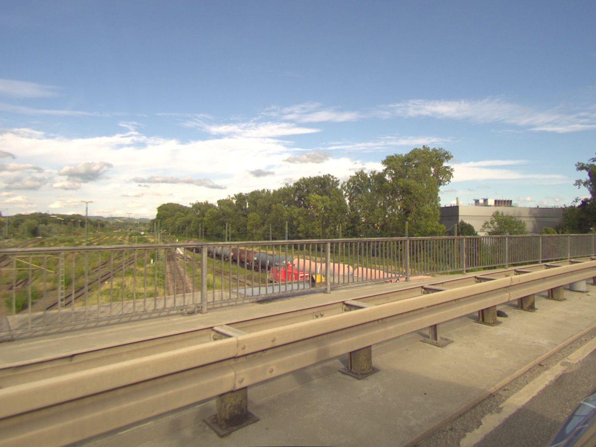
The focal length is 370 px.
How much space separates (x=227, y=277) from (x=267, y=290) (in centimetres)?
1757

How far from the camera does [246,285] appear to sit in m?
64.5

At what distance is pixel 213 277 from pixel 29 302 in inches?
1185

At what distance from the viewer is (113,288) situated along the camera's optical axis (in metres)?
50.9

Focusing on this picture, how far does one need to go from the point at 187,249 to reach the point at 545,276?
5.28 metres

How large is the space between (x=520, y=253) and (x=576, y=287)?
4532 mm

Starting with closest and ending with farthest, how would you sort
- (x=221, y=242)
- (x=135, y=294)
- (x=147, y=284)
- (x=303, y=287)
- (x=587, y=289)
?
(x=221, y=242)
(x=587, y=289)
(x=135, y=294)
(x=303, y=287)
(x=147, y=284)

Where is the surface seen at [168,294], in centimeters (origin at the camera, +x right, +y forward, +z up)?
(-1904, 5449, -1003)

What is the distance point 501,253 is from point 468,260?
1.90m

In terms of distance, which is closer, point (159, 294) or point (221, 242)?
point (221, 242)

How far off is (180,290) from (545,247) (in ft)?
179

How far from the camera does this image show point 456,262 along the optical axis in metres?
9.71

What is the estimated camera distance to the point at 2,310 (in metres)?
44.2

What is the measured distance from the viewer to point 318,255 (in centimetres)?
671

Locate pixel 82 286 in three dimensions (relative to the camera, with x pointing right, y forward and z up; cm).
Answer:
(-3600, 6168, -1007)

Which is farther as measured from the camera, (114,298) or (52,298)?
(52,298)

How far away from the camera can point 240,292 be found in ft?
181

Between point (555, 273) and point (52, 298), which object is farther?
point (52, 298)

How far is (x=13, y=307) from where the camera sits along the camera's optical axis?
42.8 metres

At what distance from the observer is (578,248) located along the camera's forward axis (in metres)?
14.7

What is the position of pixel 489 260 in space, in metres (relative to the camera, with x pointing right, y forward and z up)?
(5.50, 10.69, -1.01)

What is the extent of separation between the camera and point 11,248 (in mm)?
3829

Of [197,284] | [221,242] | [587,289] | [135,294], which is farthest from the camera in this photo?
[197,284]
